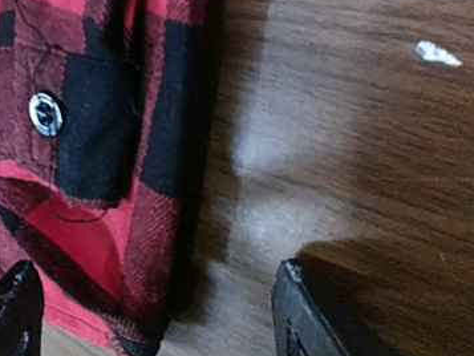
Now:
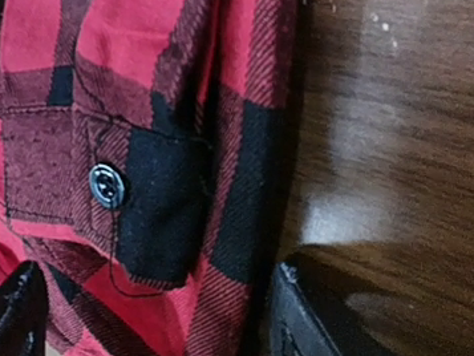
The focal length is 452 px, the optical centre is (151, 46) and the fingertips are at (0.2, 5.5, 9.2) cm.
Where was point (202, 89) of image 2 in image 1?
[129, 15]
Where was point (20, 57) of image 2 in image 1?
out of view
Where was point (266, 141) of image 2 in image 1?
[186, 55]
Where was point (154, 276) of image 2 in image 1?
[89, 196]
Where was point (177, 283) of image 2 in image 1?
[111, 203]
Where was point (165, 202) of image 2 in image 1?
[98, 122]
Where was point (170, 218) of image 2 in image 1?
[103, 138]
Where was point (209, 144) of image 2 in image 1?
[136, 64]
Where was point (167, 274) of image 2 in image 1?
[101, 193]
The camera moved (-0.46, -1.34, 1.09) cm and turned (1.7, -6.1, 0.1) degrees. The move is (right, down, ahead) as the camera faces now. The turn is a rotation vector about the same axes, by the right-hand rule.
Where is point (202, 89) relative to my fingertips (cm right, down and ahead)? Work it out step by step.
Same point in image 1: (129, 15)
Lens distortion: small
With the camera's turn undone = (129, 15) rotated by (-1.7, 6.1, -0.1) degrees = (177, 28)
Shift in y = 28 − 89 = -61 px
Pixels from centre = 28 − 46 = -18 px
Depth = (focal length × move down − pixels from centre × move ahead) ÷ shift = (452 × (-1.34) − (-18) × 1.09) ÷ (-61) = (-605.68 − (-19.62)) ÷ (-61) = -586.06 ÷ (-61) = 9.6 cm
Right of the camera = (x − centre x) × depth ÷ focal length = (202 − 151) × 9.6 ÷ 452 = 1.1 cm
Down from the camera = (y − centre y) × depth ÷ focal length = (89 − 46) × 9.6 ÷ 452 = 0.9 cm
Offset = (right, down, depth) − fingertips = (1.1, 0.9, 9.6) − (0.2, 5.5, 9.2) = (0.9, -4.6, 0.4) cm
Between the fingers? no
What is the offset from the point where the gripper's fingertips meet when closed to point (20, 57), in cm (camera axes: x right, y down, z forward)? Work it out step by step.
Same point in image 1: out of view, so can't triangulate
Estimated depth ≈ 14.4 cm
Right of the camera = (x − centre x) × depth ÷ focal length = (20 − 151) × 14.4 ÷ 452 = -4.2 cm
Down from the camera = (y − centre y) × depth ÷ focal length = (57 − 46) × 14.4 ÷ 452 = 0.4 cm
Offset = (right, down, depth) − fingertips = (-4.2, 0.4, 14.4) − (0.2, 5.5, 9.2) = (-4.4, -5.1, 5.2) cm
Between the fingers? no
